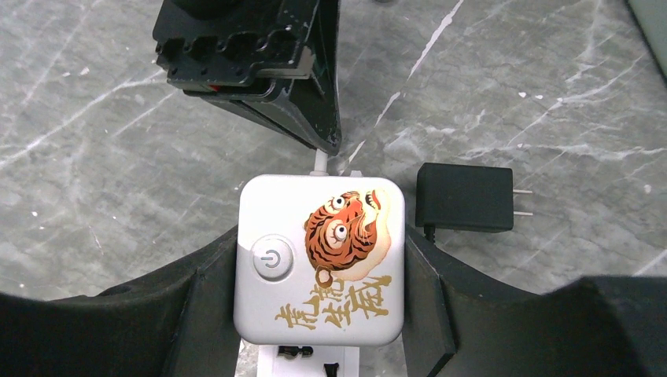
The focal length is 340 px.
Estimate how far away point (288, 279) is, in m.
0.109
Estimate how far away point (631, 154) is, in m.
0.211
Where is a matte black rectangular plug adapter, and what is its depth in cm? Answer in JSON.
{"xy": [464, 197], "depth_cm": 18.4}
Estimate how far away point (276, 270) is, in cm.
10.9
